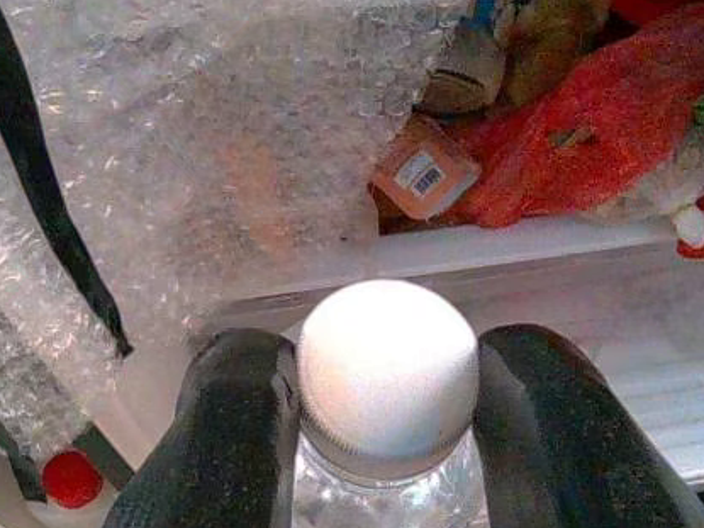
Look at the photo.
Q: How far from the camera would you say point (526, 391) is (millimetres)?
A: Looks like 79 millimetres.
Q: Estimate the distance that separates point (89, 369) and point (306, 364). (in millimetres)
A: I get 203 millimetres.
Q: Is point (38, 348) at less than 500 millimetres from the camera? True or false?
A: True
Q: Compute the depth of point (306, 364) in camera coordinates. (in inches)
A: Roughly 3.7 inches.
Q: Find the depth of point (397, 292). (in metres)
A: I'd say 0.099 metres.
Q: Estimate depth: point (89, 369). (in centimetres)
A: Point (89, 369) sits about 26.9 centimetres away.
